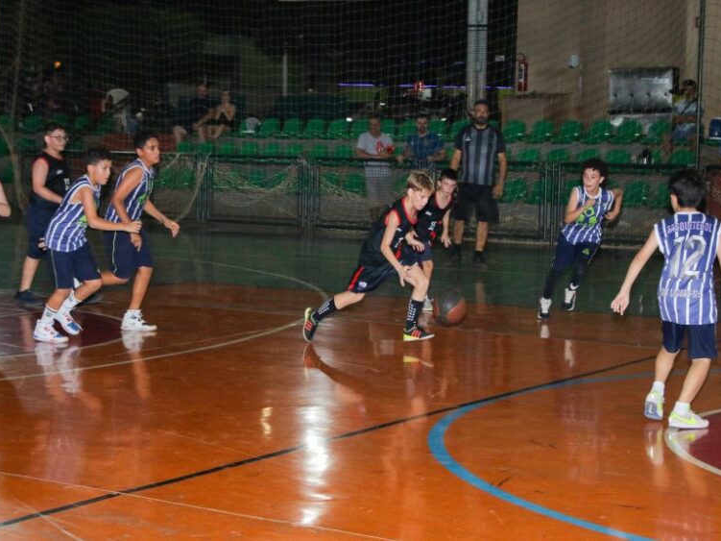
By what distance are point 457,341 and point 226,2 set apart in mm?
27639

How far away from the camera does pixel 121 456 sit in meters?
6.25

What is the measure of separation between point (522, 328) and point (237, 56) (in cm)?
2854

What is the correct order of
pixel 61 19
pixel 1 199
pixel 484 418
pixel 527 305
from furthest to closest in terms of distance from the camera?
pixel 61 19, pixel 527 305, pixel 1 199, pixel 484 418

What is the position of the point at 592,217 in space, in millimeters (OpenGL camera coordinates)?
(2440, 555, -11643)

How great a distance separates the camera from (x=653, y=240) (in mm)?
7322

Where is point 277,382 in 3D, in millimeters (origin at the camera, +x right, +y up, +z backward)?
(-626, -852, -8355)

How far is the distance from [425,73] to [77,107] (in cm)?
1002

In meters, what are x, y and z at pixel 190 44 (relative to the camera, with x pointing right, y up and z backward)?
(-5.86, 7.78, -37.91)

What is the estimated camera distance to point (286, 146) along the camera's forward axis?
2417 centimetres

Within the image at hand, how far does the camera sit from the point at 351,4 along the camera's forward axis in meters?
31.3

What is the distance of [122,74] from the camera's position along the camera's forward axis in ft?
113

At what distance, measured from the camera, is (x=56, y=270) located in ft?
32.8

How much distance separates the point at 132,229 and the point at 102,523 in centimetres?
484

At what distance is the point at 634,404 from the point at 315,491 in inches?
121

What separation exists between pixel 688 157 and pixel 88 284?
12.5 metres

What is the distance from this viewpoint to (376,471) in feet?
19.9

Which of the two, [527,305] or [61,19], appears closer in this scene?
[527,305]

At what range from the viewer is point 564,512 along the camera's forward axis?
5402 millimetres

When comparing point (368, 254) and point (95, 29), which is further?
point (95, 29)

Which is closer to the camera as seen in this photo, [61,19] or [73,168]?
[73,168]

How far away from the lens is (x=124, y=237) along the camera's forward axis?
10.5 meters

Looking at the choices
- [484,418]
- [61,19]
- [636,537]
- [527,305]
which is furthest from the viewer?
[61,19]
